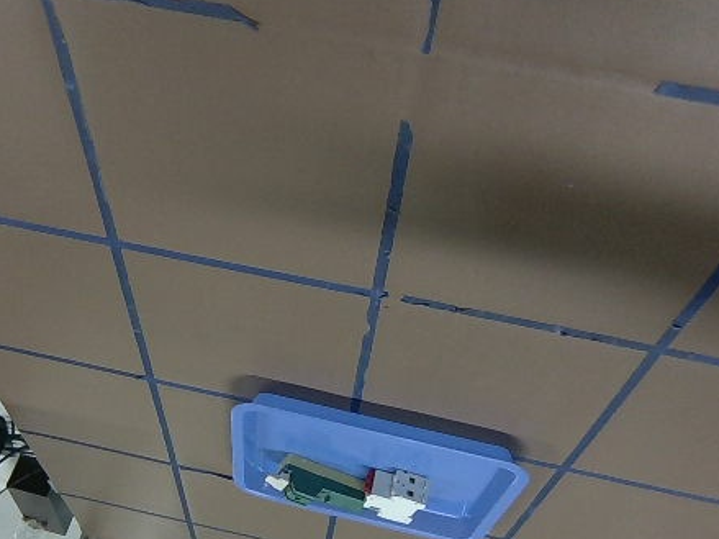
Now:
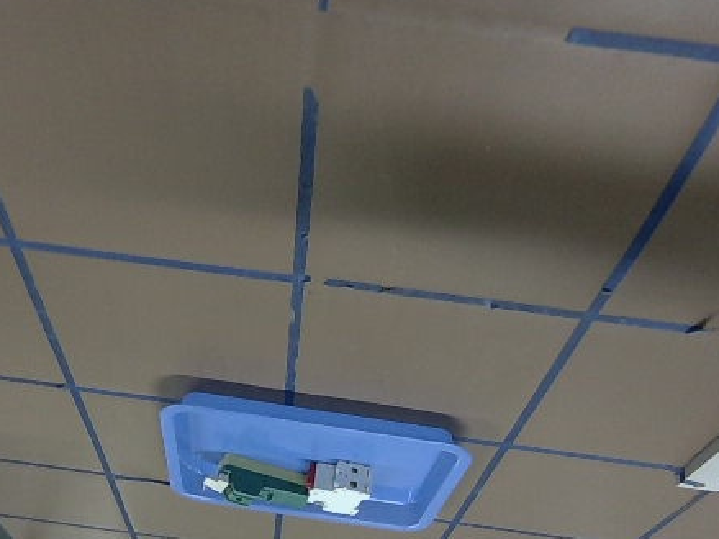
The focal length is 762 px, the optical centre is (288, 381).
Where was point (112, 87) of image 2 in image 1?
[222, 109]
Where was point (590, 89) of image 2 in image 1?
[675, 137]
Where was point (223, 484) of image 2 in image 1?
[284, 482]
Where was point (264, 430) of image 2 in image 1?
[328, 434]
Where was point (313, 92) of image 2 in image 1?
[409, 125]
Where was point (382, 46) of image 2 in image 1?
[478, 87]
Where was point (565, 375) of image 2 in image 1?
[629, 405]
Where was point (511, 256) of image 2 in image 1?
[585, 287]
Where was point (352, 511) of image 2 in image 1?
[406, 520]
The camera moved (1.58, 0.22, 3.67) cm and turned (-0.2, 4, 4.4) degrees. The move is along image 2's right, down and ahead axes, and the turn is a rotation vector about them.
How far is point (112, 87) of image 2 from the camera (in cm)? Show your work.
Match in image 1: (222, 109)
Lens distortion: small
Corrected for the turn = (222, 109) rotated by (0.2, -4, -4.4) degrees = (147, 111)
Shift in x = 147 - 112 = 35 px
Pixels from centre = 147 - 288 = -141 px
Depth = (focal length * move right - pixels from centre * move ahead) / shift = (762 * 1.58 - (-141) * 3.67) / 35 = (1203.96 - (-517.47)) / 35 = 1721.43 / 35 = 49.2 cm
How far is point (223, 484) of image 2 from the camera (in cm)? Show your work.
Match in image 1: (284, 482)
Lens distortion: small
Corrected for the turn = (284, 482) rotated by (0.2, -4, -4.4) degrees = (238, 482)
Shift in x = 238 - 223 = 15 px
Pixels from centre = 238 - 288 = -50 px
Depth = (focal length * move right - pixels from centre * move ahead) / shift = (762 * 1.58 - (-50) * 3.67) / 15 = (1203.96 - (-183.5)) / 15 = 1387.46 / 15 = 92.5 cm
